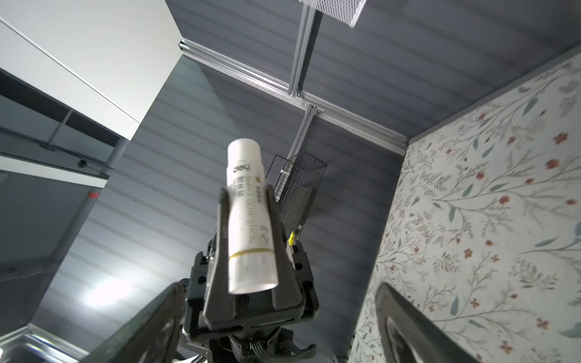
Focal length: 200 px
Judging from the image, the white glue stick is about 4 inches long.
Along the camera's viewing axis, the white glue stick is 4 inches out.
